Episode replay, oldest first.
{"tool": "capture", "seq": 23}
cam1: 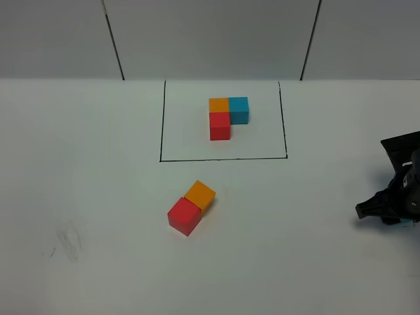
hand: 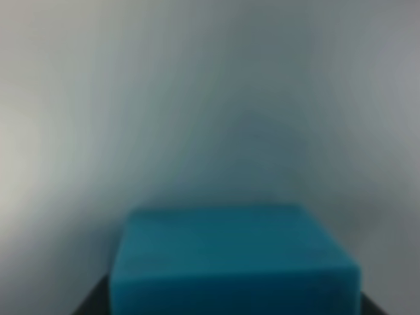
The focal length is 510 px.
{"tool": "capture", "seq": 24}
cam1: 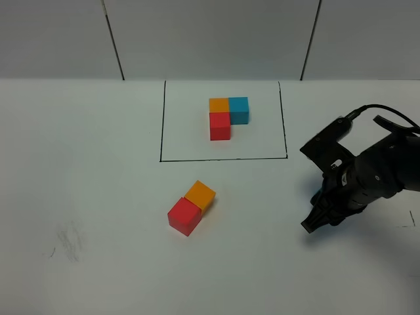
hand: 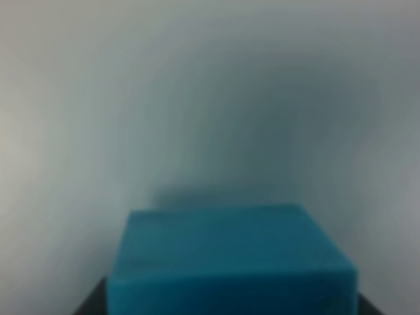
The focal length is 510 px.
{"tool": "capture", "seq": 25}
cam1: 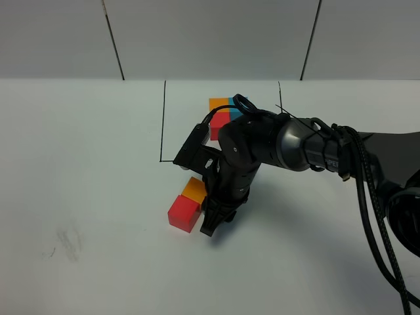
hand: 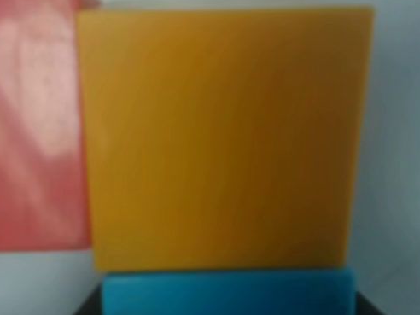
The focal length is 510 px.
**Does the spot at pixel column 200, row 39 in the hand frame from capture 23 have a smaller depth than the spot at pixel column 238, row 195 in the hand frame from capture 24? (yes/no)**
Yes

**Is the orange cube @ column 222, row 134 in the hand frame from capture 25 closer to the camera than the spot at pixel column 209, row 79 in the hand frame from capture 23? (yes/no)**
Yes

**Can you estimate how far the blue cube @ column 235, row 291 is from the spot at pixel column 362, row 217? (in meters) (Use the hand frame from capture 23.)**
0.045 m

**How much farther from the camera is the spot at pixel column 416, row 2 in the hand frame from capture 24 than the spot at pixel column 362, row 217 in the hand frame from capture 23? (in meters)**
0.022 m

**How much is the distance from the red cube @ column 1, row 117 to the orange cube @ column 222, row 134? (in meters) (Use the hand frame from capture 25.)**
0.038 m

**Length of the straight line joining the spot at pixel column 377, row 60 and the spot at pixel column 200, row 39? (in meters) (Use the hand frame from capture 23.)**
0.040 m

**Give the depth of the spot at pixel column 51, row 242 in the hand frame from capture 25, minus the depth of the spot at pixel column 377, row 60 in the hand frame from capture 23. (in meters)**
-0.026 m

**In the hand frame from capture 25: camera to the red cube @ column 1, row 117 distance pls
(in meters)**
0.088 m

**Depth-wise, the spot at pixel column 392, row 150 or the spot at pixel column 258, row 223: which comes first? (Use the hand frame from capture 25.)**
The spot at pixel column 258, row 223

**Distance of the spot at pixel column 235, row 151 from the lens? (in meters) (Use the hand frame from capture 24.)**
0.142 m

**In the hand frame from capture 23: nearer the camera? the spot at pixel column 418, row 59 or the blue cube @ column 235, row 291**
The blue cube @ column 235, row 291

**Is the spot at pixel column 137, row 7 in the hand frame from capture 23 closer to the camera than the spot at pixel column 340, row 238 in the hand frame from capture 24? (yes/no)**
Yes

